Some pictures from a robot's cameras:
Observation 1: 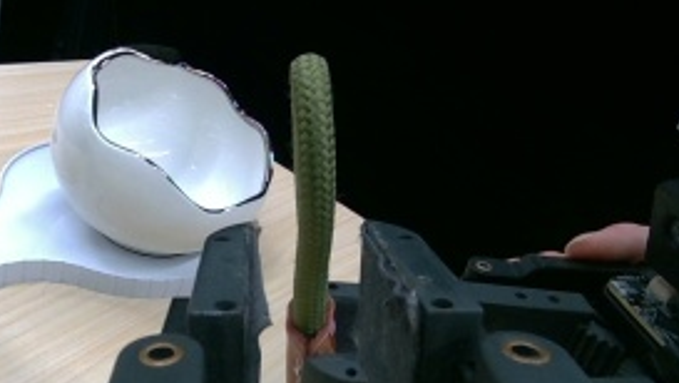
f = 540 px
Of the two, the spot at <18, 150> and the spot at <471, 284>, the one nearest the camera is the spot at <471, 284>.
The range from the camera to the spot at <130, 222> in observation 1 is 11 inches.
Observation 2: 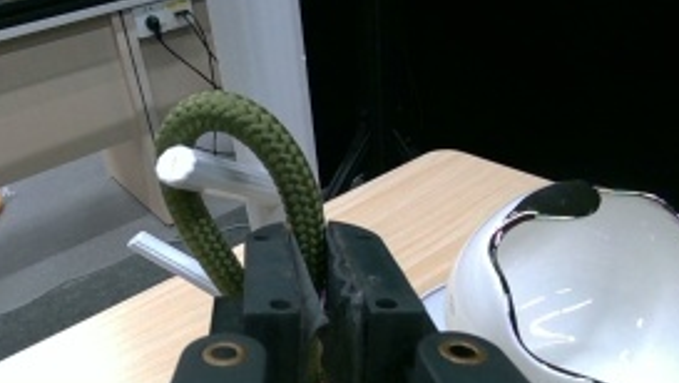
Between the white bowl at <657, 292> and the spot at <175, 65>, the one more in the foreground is the white bowl at <657, 292>.
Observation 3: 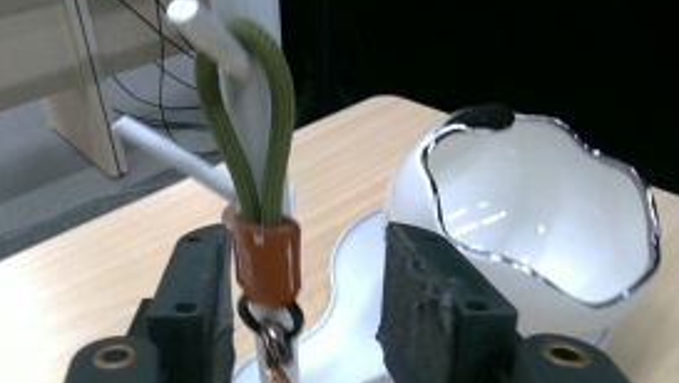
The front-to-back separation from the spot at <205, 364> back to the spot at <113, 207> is 60 inches.
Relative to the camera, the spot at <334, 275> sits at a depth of 14 inches.
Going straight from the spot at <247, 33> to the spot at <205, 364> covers 4 inches.
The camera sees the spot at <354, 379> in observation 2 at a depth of 3 inches.
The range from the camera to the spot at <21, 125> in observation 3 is 82 inches.
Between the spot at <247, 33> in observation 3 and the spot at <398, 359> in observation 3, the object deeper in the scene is the spot at <247, 33> in observation 3.
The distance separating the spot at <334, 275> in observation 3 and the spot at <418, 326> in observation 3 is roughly 10 inches.
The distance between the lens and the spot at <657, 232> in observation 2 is 11 inches.
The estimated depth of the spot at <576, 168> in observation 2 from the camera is 43 inches.
